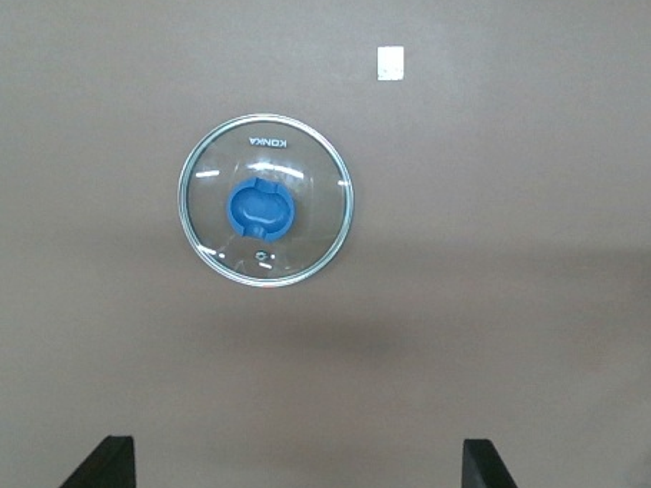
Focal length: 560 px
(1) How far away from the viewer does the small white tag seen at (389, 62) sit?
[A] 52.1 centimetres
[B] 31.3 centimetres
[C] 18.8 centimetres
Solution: A
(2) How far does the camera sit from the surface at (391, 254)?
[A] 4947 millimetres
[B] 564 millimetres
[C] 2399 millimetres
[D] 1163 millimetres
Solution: B
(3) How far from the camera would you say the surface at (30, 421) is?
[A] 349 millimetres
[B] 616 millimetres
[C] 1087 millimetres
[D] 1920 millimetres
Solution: B
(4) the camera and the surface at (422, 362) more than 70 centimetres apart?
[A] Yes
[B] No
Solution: B
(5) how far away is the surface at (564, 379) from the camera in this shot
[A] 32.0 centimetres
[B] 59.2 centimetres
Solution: B
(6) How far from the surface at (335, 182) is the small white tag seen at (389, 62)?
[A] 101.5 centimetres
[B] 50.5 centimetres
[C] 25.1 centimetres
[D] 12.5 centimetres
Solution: D
